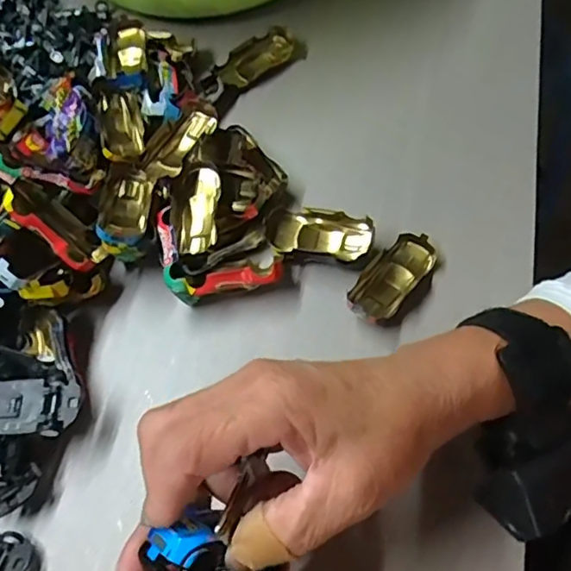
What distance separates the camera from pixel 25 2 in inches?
19.89

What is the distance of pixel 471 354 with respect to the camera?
25.8 centimetres

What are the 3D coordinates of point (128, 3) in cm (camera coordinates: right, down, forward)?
(-12.7, -22.8, 48.6)

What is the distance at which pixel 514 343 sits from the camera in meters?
0.265

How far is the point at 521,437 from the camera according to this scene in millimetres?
274

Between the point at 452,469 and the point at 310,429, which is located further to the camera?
the point at 452,469

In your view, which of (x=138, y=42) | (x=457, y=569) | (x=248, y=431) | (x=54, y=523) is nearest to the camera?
(x=248, y=431)

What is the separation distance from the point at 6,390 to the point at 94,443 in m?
0.055

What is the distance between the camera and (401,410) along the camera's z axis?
232 mm

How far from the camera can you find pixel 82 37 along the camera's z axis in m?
0.480

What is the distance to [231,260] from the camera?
37.4 cm

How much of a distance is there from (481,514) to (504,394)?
6.8cm

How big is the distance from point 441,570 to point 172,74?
344mm

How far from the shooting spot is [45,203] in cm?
36.2

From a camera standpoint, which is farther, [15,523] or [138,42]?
[138,42]

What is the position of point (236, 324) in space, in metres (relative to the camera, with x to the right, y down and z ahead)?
(-0.029, 0.024, 0.362)

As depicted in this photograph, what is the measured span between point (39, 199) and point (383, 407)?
24.7 cm

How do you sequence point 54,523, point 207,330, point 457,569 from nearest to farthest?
point 457,569 < point 54,523 < point 207,330

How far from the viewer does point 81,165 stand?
1.255ft

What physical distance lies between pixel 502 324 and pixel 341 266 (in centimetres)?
11.3

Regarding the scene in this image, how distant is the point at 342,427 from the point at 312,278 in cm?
15.8

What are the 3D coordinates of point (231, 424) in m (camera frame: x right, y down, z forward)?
(-0.019, 0.050, 0.214)

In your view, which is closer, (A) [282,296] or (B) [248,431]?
(B) [248,431]
